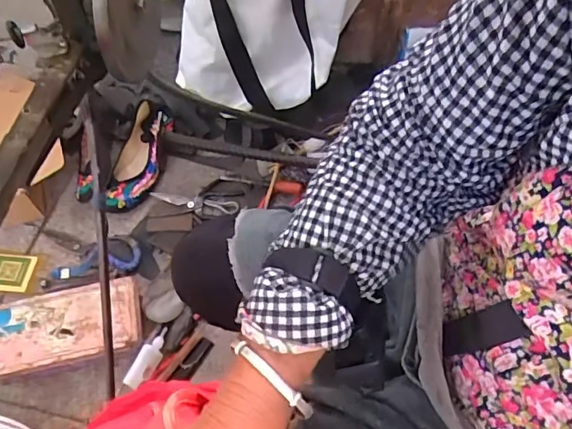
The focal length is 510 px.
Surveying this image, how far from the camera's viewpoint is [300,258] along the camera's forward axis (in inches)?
12.42

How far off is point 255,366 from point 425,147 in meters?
0.16

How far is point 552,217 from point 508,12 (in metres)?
0.10

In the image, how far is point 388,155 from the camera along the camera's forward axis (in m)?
0.32

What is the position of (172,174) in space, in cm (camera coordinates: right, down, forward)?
(-19.8, -7.0, 88.5)

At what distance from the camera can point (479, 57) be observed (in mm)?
256

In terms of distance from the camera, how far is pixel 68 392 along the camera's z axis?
746 mm

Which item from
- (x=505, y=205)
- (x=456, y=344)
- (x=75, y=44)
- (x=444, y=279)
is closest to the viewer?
(x=505, y=205)

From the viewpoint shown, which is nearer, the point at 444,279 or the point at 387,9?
the point at 444,279

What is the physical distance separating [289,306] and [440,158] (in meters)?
0.12

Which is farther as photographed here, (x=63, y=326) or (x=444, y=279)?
(x=63, y=326)

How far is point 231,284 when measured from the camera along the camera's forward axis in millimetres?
504

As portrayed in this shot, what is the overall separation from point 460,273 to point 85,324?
1.906ft

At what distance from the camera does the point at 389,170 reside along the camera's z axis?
12.56 inches

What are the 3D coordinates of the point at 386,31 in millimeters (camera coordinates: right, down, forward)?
(167, -305, 846)

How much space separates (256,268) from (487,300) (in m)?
0.23

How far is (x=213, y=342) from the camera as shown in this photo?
2.538 feet

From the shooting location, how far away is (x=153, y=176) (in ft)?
2.86

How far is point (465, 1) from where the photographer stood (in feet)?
0.89

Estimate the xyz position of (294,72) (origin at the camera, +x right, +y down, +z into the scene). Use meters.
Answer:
(0.013, -0.222, 0.794)

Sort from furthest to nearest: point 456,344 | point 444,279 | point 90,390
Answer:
point 90,390, point 444,279, point 456,344

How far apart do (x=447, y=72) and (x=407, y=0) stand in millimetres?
561

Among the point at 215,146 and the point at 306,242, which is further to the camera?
the point at 215,146
